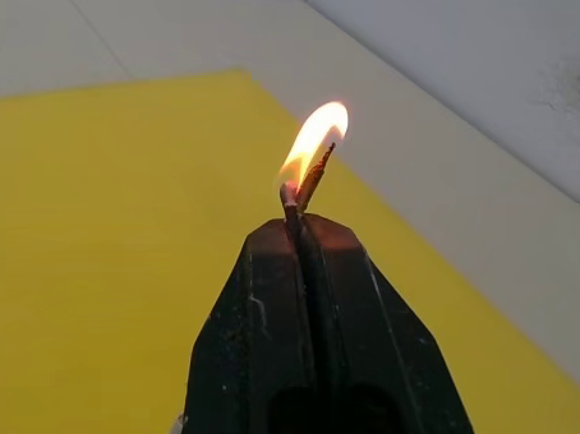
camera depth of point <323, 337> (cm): 6.9
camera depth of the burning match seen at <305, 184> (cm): 10.7
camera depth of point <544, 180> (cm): 61.9
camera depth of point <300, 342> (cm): 6.6
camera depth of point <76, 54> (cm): 46.7
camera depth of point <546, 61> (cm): 61.1
